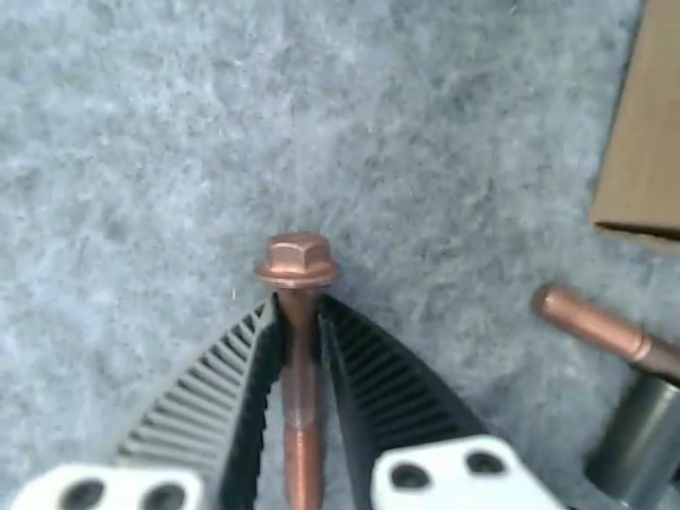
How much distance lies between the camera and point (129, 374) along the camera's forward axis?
0.402ft

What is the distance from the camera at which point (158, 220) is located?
0.120 metres

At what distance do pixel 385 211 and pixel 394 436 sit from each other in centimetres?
5.9

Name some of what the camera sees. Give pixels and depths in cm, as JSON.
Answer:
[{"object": "sleeve", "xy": [638, 430], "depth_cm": 12.5}, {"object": "copper bolt", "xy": [298, 261], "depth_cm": 11.0}]

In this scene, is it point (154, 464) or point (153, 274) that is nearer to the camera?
point (154, 464)

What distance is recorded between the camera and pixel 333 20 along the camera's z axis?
0.393 feet

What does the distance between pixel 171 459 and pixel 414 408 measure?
0.043 meters

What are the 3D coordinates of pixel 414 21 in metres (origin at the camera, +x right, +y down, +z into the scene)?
(0.021, -0.058, 0.122)

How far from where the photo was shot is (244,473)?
8.8 centimetres

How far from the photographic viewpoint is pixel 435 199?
0.415 feet

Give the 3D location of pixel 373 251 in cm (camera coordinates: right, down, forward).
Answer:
(1.1, 0.0, 12.7)

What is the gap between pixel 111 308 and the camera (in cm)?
12.1

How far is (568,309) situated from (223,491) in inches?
3.77

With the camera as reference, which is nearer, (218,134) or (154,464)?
(154,464)

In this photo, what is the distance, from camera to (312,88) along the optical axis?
0.397 feet

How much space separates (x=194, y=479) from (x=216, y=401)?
23mm

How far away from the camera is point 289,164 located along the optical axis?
0.122 meters
